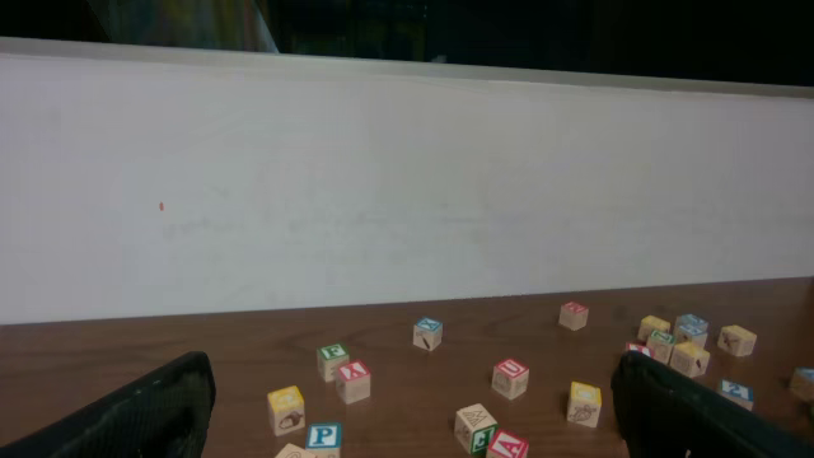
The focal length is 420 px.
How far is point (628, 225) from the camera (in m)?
0.74
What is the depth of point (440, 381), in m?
0.50
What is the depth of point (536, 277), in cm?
73.2
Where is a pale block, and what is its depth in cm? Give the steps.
Position in the image: (354, 375)
Opposite edges: (348, 364), (359, 399)
Span in the image = √((359 - 348)² + (399 - 364)²) = 37 px
Actual span ≈ 4.0 cm
Distance from the camera = focal length × actual span / span in the image = 420 × 4.0 / 37 = 45.4 cm
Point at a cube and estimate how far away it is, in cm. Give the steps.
Position in the image: (286, 402)
Opposite edges: (280, 389), (292, 430)
Span in the image = √((292 - 280)² + (430 - 389)²) = 43 px
Actual span ≈ 4.2 cm
Distance from the camera = focal length × actual span / span in the image = 420 × 4.2 / 43 = 41.0 cm
